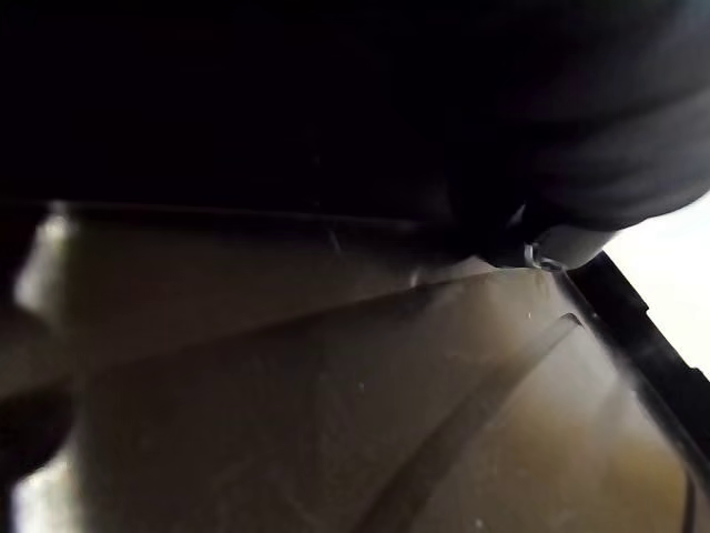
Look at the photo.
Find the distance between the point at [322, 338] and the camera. I'd estimate 7.4 centimetres.
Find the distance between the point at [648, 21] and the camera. I'd estimate 5.2 centimetres.
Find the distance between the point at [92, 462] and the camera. I'd estimate 4.5 centimetres.
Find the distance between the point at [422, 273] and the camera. I'd estimate 10.2 centimetres.
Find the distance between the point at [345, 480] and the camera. I'd estimate 6.5 centimetres.
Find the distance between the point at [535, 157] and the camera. I'd estimate 7.6 centimetres.
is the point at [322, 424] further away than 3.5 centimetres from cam Yes
